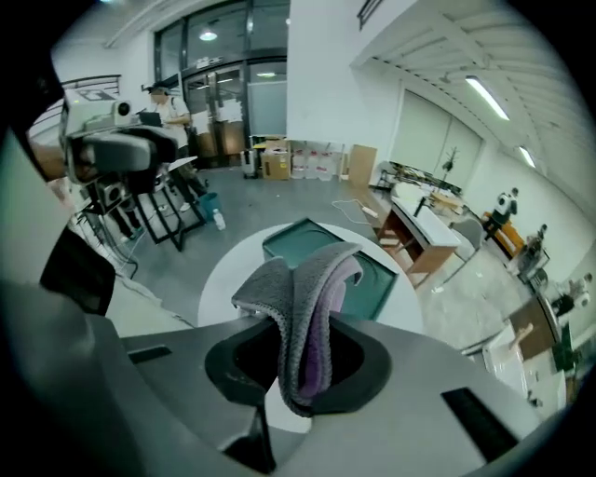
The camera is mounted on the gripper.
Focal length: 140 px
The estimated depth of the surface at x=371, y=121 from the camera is 7.4 ft.
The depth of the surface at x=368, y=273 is 0.8 ft.
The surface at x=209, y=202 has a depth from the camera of 4.4 ft.
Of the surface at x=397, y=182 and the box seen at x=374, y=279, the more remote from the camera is the surface at x=397, y=182.
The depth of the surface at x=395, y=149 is 8.6 ft.
